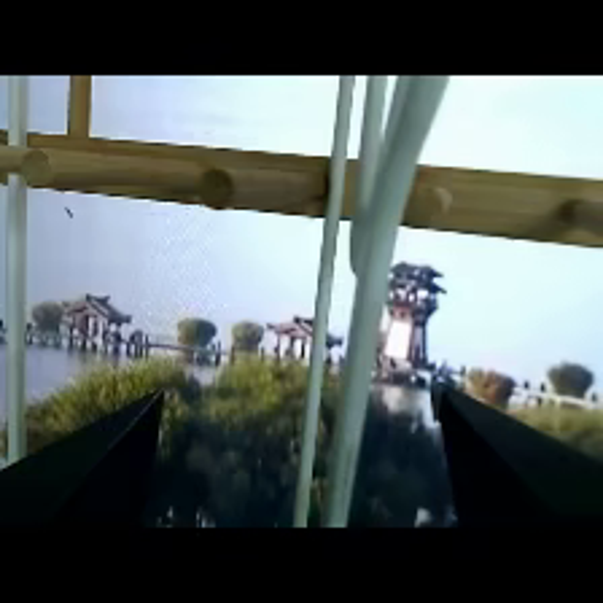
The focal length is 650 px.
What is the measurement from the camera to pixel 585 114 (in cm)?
19.9
